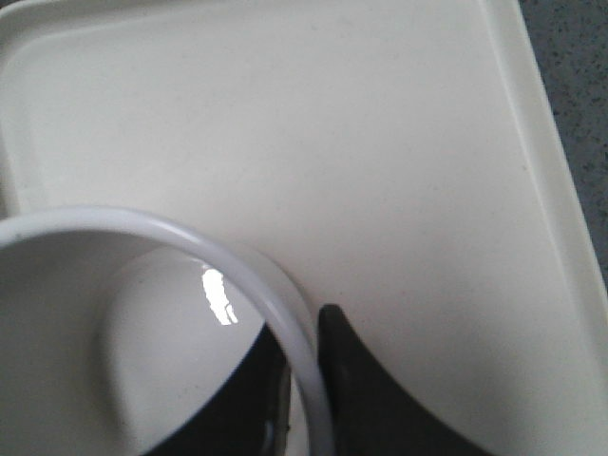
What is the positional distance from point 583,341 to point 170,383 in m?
0.166

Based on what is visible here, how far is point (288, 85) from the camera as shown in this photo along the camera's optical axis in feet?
0.625

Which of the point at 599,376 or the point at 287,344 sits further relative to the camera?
the point at 599,376

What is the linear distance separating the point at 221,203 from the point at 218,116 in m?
0.035

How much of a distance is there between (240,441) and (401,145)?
151mm

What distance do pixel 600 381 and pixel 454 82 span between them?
138 millimetres

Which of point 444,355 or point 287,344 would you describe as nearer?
point 287,344

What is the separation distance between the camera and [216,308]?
174mm

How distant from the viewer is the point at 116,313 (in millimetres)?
169

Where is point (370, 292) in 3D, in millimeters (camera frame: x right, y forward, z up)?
(28, 187, -30)

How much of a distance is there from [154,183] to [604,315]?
18.7 cm

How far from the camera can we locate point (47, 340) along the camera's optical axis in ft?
0.471

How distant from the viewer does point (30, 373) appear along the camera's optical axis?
0.137m

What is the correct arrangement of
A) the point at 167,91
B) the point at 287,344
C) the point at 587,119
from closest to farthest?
the point at 287,344 → the point at 167,91 → the point at 587,119

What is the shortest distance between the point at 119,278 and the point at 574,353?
0.183 metres

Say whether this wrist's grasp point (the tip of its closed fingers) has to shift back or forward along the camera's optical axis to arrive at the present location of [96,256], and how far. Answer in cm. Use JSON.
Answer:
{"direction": "forward", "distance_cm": 2.4}

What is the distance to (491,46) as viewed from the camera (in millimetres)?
202

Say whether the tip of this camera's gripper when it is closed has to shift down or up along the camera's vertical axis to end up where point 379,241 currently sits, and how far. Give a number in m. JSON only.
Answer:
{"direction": "up", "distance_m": 0.022}

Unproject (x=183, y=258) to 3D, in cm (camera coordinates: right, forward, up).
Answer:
(-4.3, 17.4, -1.6)

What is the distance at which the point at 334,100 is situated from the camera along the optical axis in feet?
0.631

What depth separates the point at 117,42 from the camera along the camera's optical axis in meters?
0.183

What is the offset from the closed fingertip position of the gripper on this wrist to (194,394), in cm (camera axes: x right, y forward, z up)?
(-4.2, 5.3, -3.2)

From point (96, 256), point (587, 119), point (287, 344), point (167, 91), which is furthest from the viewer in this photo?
point (587, 119)

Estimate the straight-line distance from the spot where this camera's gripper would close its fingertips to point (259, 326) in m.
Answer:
0.062

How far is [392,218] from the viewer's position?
7.52 inches

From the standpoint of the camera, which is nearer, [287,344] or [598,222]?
[287,344]

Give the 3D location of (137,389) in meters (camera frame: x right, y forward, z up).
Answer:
(-0.058, 0.168, -0.061)
